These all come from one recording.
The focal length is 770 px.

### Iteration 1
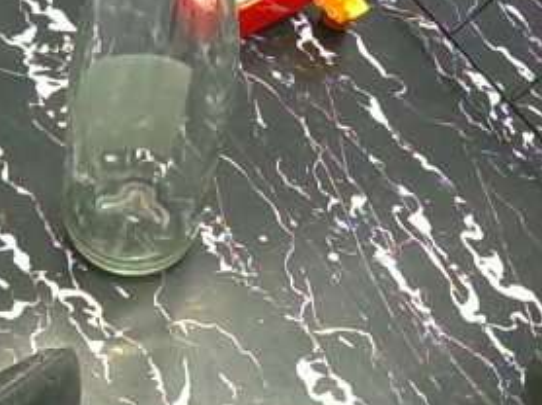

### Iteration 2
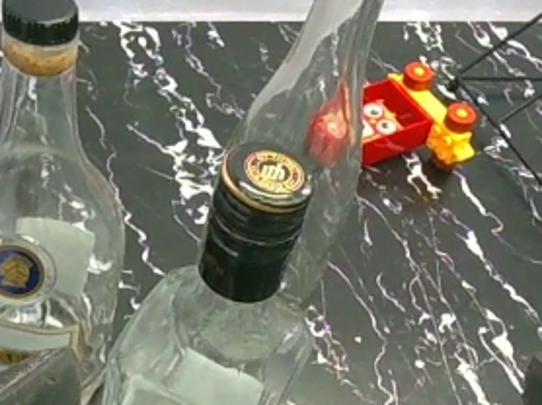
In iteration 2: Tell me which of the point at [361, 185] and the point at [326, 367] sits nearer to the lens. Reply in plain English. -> The point at [326, 367], by the look of it.
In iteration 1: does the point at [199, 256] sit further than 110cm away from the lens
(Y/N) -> N
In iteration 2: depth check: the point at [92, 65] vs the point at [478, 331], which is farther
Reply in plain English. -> That would be the point at [92, 65].
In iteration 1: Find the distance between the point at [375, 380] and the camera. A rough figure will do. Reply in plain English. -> The point at [375, 380] sits about 46cm away.
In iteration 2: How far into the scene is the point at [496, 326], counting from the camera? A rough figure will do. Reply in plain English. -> Roughly 60cm from the viewpoint.
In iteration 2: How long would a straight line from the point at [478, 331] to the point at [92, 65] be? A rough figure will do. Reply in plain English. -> approx 42cm
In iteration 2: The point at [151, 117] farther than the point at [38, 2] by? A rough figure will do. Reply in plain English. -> Around 37cm deeper.
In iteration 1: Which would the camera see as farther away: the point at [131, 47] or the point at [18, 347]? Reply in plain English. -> The farther one is the point at [18, 347].
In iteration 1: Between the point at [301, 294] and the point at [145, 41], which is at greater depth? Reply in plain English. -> That's the point at [301, 294].
